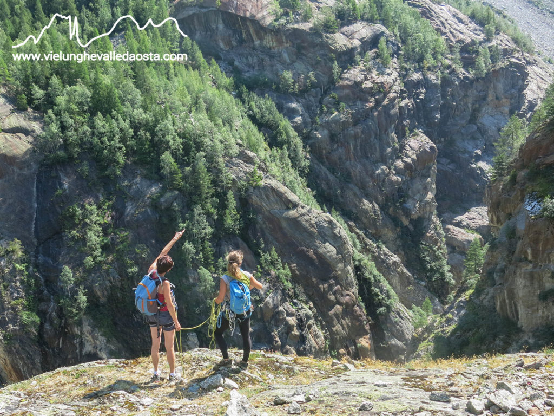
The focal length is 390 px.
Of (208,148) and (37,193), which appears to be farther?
(208,148)

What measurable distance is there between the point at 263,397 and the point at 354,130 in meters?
60.1

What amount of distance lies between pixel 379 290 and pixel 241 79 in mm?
40958

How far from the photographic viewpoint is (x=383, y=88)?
67750mm

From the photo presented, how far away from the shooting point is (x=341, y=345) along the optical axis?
1462 inches

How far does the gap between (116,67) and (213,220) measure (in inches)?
830

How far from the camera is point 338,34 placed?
70812 mm

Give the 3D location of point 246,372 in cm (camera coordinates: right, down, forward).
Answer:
(-74, 408, 965)

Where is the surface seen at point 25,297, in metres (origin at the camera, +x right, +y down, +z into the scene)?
(-17.15, 6.07, 26.61)

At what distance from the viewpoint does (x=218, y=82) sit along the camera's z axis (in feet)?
197

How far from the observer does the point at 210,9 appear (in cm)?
6806

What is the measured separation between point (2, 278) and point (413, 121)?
224 ft

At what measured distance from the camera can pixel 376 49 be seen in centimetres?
7294

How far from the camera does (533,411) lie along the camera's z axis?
6.52 metres

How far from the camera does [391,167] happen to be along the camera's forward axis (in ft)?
219

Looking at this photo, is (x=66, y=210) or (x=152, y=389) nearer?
(x=152, y=389)

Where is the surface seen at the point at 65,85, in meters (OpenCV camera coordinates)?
(-19.64, -11.34, 36.25)

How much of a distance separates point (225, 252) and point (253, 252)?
9.60 ft

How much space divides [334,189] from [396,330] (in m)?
24.8

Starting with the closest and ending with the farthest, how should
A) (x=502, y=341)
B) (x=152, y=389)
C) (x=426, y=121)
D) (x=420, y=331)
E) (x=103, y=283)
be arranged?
1. (x=152, y=389)
2. (x=502, y=341)
3. (x=103, y=283)
4. (x=420, y=331)
5. (x=426, y=121)

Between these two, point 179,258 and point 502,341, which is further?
point 179,258

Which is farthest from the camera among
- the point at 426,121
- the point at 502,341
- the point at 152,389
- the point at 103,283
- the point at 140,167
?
the point at 426,121

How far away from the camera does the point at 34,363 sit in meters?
25.4
